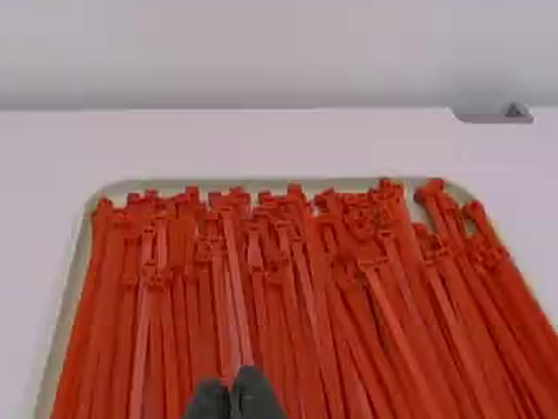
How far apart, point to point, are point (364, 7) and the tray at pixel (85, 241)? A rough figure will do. ~31 centimeters
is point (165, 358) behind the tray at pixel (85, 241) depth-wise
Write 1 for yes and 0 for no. 0
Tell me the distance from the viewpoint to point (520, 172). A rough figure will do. ~50 centimeters
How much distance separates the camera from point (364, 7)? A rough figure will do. ~54 centimeters
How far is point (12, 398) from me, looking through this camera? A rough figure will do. ~30 centimeters
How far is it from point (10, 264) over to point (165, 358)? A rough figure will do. ~13 centimeters
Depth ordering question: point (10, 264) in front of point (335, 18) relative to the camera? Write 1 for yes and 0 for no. 1
